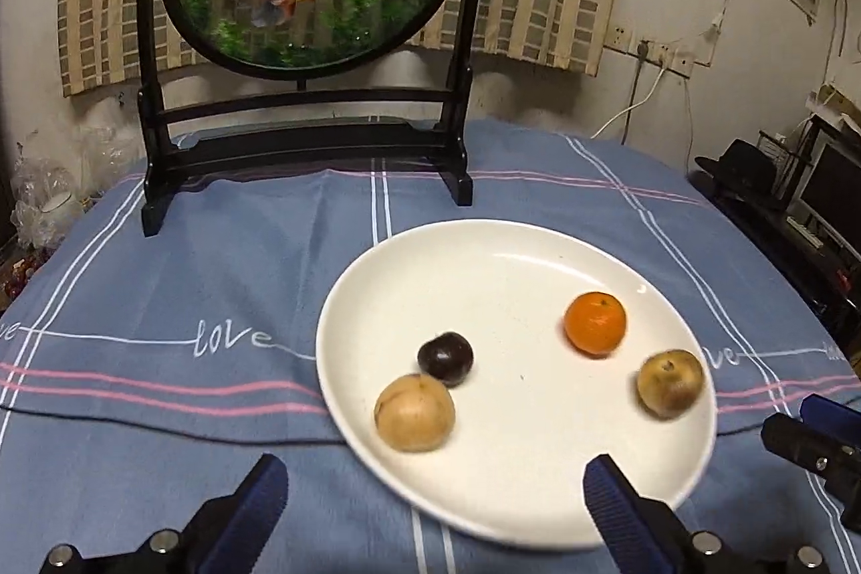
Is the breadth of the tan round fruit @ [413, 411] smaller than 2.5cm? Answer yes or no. No.
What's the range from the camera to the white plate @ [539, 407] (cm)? 24.0cm.
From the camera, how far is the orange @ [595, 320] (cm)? 25.5cm.
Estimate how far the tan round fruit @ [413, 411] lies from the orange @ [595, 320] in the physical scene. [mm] 138mm.
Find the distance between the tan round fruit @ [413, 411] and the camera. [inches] 7.8in.
